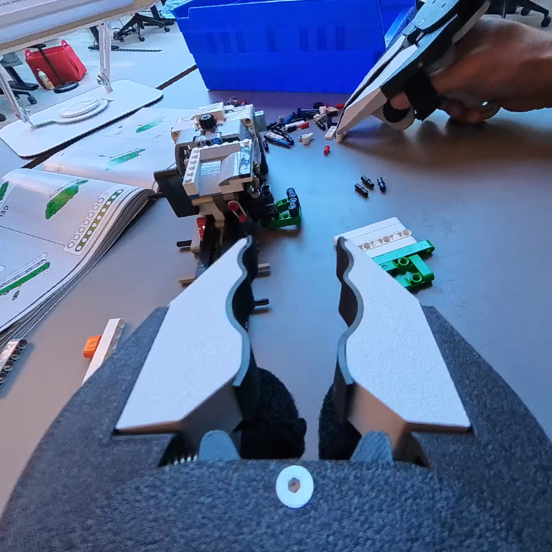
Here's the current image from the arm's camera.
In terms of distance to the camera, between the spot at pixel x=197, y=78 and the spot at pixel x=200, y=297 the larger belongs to the spot at pixel x=197, y=78.
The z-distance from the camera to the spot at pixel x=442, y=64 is 10.1 inches.
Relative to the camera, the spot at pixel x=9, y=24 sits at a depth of 13.6 inches.
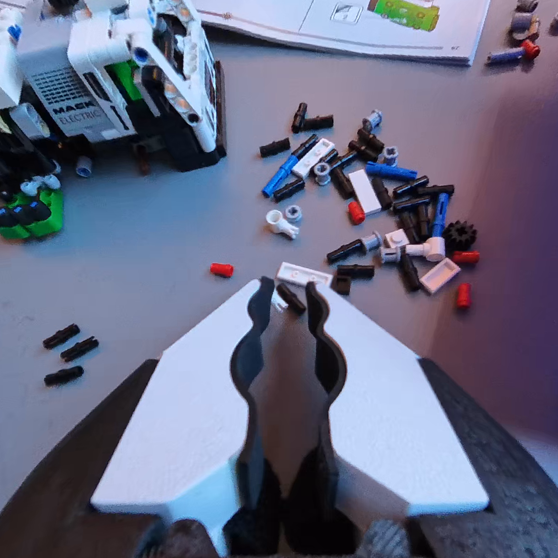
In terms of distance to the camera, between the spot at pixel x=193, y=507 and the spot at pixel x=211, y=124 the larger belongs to the spot at pixel x=211, y=124.
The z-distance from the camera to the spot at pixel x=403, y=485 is 2.4 inches.
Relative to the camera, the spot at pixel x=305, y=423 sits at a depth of 5.7 inches.
